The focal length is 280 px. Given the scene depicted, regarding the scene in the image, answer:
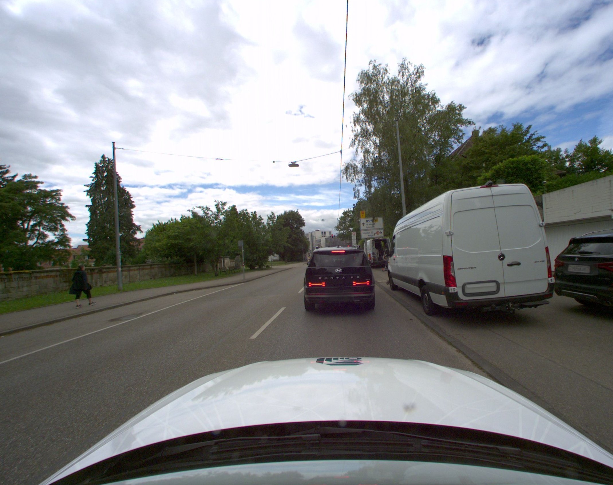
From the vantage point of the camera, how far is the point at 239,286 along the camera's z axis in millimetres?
16603

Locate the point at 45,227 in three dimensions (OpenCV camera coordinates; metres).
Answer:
(-40.60, -2.24, 48.47)

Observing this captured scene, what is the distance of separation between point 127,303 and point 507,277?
13.5 m

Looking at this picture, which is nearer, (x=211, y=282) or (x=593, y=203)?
(x=593, y=203)

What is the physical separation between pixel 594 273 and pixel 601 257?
0.98ft

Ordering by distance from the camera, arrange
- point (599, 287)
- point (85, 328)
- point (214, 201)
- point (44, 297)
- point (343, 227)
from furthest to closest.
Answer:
point (343, 227) → point (214, 201) → point (44, 297) → point (85, 328) → point (599, 287)

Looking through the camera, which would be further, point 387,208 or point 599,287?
point 387,208

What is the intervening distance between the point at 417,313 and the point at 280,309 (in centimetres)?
362

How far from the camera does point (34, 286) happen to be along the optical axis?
607 inches

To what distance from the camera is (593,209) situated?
29.4 feet

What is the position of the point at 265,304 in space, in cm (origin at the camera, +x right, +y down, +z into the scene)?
(-121, 189, 863)

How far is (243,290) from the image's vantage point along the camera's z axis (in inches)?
552

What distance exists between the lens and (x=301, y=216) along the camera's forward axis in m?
63.1

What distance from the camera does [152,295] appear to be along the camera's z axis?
14.4 meters

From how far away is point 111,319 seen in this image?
9090mm

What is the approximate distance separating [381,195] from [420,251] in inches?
625

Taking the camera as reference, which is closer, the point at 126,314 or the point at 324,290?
the point at 324,290

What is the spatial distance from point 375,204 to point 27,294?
858 inches

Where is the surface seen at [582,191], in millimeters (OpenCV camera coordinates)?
(10306, -1875, 9369)

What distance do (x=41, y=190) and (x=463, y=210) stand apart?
2181 inches

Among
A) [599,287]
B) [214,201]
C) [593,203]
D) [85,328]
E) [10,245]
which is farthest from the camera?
[10,245]

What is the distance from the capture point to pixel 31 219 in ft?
142

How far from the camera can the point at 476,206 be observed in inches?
191
